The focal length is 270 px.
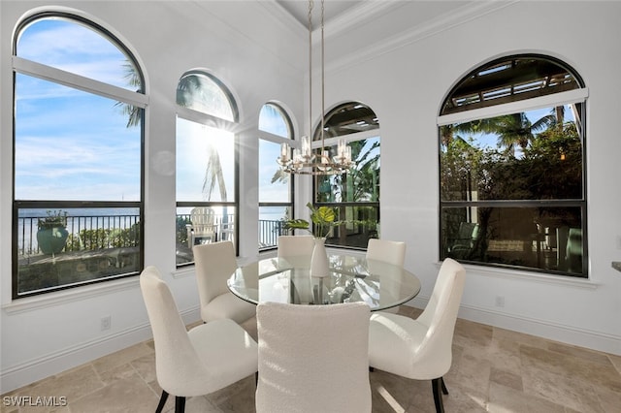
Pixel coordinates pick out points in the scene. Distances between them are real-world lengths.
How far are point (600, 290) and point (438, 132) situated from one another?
219 cm

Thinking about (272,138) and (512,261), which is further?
(272,138)

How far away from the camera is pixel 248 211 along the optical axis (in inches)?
147

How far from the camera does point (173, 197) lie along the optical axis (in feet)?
9.55

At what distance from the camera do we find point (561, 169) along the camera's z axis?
269 centimetres

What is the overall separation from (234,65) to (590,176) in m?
4.09

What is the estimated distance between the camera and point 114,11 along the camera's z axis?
245 cm

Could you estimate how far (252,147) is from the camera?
12.4 ft

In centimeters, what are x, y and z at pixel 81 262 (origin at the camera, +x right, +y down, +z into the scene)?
(-207, 50, 240)

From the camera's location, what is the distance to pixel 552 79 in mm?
2734

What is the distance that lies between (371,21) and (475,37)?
1208 mm

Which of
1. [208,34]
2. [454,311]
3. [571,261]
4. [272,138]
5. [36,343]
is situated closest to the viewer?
[454,311]

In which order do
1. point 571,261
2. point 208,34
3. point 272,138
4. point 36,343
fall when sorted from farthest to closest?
point 272,138 → point 208,34 → point 571,261 → point 36,343

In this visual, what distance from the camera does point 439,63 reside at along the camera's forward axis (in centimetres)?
328

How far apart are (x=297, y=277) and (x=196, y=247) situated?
95 centimetres

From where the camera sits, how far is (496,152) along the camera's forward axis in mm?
3037

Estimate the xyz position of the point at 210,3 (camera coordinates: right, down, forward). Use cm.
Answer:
(-110, -222, 291)

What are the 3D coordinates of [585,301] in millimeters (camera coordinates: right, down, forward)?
(2591, 891, 2506)

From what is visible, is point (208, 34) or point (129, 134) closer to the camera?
point (129, 134)

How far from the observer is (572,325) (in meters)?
2.54

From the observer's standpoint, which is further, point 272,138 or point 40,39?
point 272,138

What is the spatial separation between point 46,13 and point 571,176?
495 cm

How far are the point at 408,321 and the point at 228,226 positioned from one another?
254 centimetres
